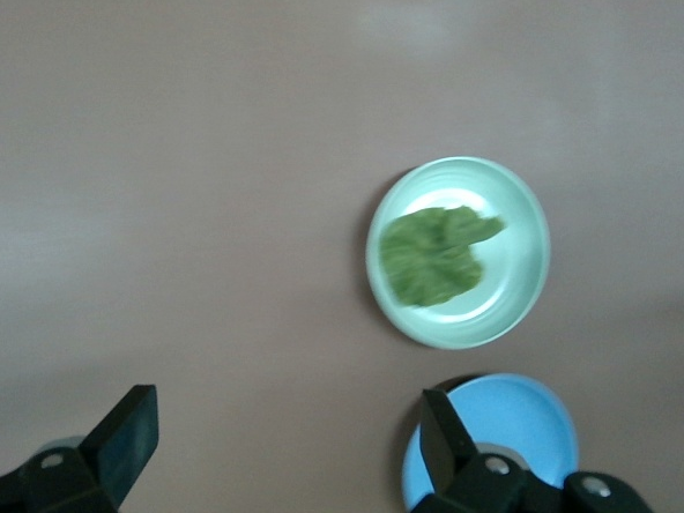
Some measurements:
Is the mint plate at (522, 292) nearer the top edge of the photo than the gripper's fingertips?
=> yes
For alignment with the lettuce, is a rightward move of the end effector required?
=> yes
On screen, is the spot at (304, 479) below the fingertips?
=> yes
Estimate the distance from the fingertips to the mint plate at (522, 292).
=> 401 millimeters
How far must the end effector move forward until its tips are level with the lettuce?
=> 310 millimeters
